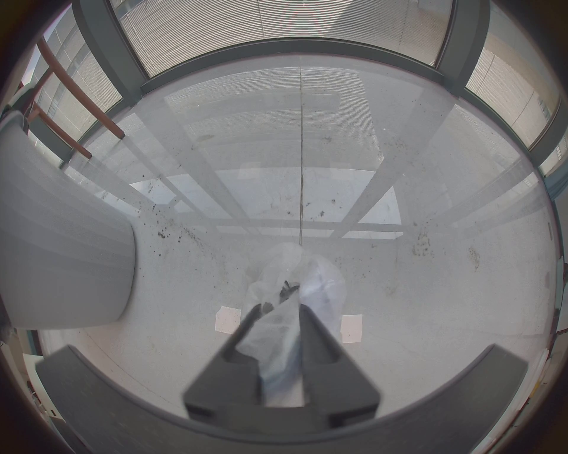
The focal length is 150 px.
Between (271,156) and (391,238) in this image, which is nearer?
(391,238)

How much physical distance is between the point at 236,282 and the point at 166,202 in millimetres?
169

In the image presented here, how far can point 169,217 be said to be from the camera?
0.195m

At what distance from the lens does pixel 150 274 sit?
17.0 centimetres

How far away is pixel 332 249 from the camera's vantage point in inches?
6.49

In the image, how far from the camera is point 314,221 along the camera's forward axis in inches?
7.00

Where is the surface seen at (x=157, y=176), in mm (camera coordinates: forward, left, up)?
(225, 232, 94)

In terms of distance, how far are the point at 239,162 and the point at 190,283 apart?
0.182m

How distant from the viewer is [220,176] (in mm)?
210

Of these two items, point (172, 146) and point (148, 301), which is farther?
point (172, 146)

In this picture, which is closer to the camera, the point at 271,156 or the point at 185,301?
the point at 185,301

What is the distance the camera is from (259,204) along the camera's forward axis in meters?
0.191

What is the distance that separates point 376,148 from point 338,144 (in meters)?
0.065

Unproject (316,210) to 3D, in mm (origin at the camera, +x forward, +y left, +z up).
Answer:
(182, -40, 21)

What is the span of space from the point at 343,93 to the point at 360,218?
1.012 ft

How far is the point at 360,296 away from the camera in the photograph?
14.4 cm

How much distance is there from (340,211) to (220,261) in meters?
0.156

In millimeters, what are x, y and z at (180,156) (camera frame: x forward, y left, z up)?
(234, 188, 131)

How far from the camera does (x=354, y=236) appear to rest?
0.168 m

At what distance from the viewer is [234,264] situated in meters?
0.170

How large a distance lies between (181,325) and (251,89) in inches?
18.97
